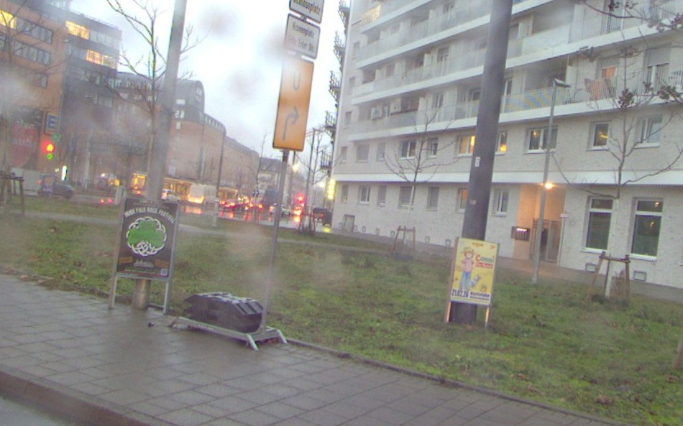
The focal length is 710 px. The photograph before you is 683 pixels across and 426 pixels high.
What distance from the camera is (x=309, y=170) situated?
718 centimetres

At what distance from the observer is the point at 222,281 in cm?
1215

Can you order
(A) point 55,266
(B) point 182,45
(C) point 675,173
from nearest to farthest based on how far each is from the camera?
(B) point 182,45 < (A) point 55,266 < (C) point 675,173

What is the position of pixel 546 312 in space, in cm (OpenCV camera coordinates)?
(361, 169, 1239)

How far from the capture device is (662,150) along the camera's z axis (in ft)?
90.7

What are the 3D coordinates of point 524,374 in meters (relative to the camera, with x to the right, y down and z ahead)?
(1.91, 1.62, 7.33)

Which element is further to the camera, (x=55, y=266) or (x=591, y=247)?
(x=591, y=247)

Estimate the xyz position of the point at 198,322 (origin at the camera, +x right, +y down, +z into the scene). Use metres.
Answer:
(-1.47, 1.10, 7.38)

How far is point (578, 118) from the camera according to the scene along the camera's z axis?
1274 inches

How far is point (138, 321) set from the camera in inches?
315

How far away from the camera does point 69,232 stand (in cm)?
1742

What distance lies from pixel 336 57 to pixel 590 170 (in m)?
26.5

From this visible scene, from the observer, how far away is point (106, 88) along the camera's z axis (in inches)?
490

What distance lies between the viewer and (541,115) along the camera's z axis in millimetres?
33866

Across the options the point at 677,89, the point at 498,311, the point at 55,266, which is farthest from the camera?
the point at 498,311

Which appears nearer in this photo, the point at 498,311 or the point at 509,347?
the point at 509,347

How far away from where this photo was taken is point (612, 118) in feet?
99.6

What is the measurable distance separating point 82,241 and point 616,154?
2265 centimetres

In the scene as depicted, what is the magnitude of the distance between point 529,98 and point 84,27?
76.6ft

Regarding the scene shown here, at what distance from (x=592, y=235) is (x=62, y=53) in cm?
2350

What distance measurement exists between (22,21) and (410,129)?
30.5 meters

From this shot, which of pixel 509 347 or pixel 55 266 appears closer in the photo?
pixel 509 347

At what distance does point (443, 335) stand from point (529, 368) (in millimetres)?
2012
